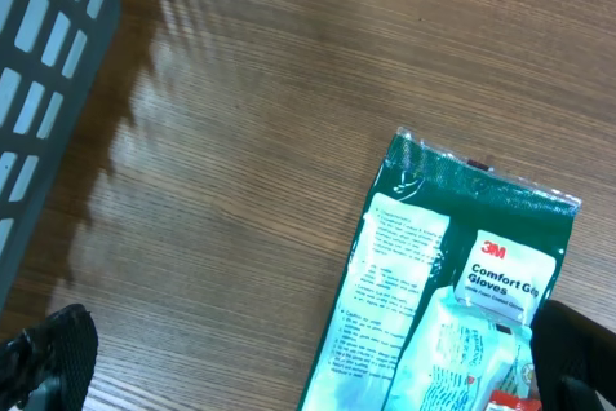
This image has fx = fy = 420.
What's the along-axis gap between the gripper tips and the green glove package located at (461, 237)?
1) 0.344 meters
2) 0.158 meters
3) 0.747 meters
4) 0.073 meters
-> 2) 0.158 meters
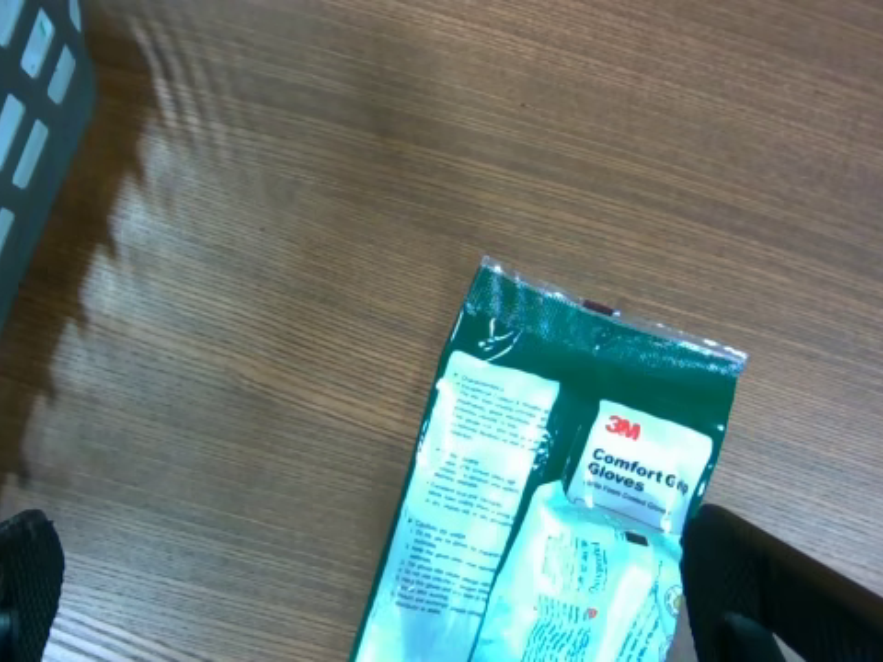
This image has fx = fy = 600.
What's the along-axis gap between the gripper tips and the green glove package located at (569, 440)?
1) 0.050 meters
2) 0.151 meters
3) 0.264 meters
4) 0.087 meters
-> 2) 0.151 meters
